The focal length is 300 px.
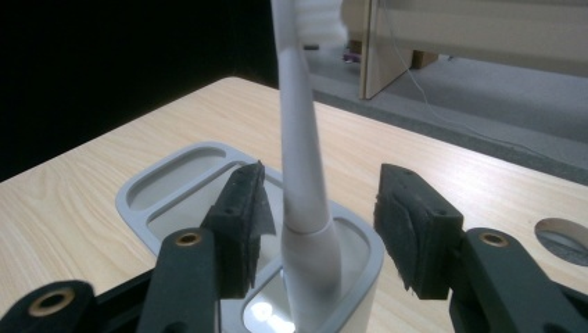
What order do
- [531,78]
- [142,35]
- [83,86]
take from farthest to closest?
[531,78], [142,35], [83,86]

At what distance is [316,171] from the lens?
3.53 inches

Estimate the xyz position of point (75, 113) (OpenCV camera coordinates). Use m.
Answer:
(-0.375, -0.091, 0.514)

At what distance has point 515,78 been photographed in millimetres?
1718

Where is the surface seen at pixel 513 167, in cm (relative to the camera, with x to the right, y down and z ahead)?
(23.8, 0.1, 32.3)

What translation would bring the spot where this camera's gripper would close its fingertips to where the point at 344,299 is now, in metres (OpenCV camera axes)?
(0.011, 0.044, 0.003)

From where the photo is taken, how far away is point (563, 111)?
1.444m

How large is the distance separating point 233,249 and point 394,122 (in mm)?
1523

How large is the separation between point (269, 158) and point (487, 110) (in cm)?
153.4

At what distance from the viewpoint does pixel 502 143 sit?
131.1 centimetres

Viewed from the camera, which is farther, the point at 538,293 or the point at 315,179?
the point at 315,179

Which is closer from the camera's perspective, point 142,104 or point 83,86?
point 83,86

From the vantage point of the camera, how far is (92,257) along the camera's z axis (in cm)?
27.6

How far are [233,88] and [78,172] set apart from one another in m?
0.268

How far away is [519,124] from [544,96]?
33.8 centimetres

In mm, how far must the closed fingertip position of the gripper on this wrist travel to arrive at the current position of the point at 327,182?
219

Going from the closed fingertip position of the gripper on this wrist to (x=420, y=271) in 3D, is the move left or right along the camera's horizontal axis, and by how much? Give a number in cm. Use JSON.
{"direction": "right", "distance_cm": 2.3}

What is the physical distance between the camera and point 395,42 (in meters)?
1.423

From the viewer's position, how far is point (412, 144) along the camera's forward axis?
0.366m

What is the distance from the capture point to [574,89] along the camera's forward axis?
1584 mm

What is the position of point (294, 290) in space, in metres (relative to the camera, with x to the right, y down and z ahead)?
(0.000, 0.046, 0.112)

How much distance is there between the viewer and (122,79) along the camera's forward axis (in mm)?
563

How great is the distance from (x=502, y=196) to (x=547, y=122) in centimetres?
148.1

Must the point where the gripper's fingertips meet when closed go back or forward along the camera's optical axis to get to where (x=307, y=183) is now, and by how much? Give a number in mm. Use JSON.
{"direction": "back", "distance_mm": 22}

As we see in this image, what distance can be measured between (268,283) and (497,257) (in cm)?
9.2

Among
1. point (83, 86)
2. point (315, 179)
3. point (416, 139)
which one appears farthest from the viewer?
point (83, 86)

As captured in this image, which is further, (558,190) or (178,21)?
(178,21)
